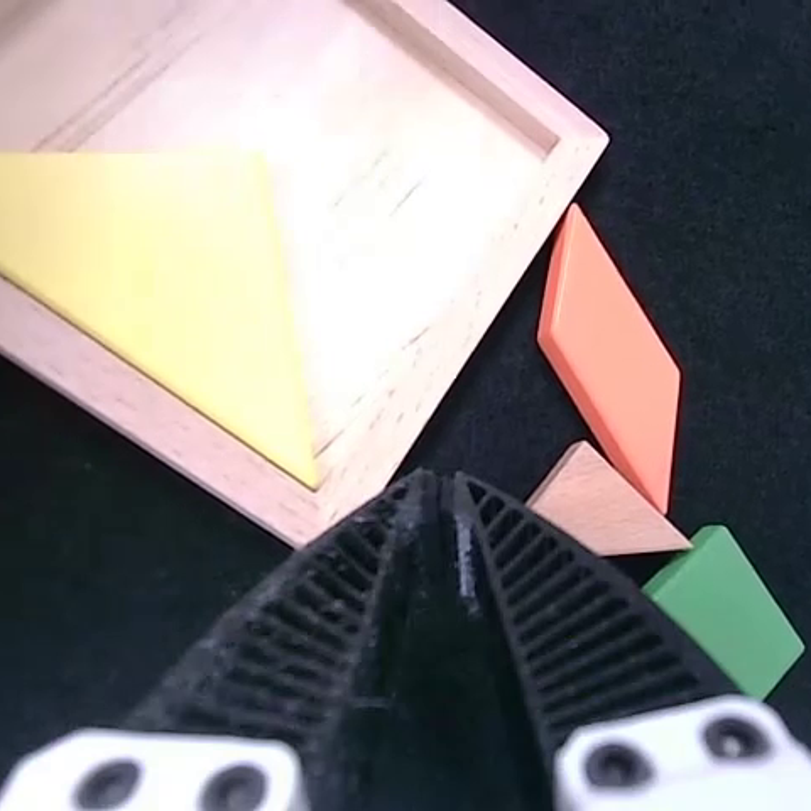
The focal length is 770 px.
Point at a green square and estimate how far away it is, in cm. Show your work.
Location: (725, 610)
Edge pixels: (679, 554), (792, 667)
Span in pixels = sqrt((792 - 679)**2 + (667 - 554)**2) = 160 px
True span ~ 3.6 cm
Distance = focal length * true span / span in pixels = 770 * 3.6 / 160 = 17.3 cm
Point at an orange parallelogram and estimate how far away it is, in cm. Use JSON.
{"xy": [612, 355], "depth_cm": 17.9}
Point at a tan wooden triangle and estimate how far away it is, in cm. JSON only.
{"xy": [604, 509], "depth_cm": 16.4}
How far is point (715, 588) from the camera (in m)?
0.17
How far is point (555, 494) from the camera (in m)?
0.16
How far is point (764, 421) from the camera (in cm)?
19.8
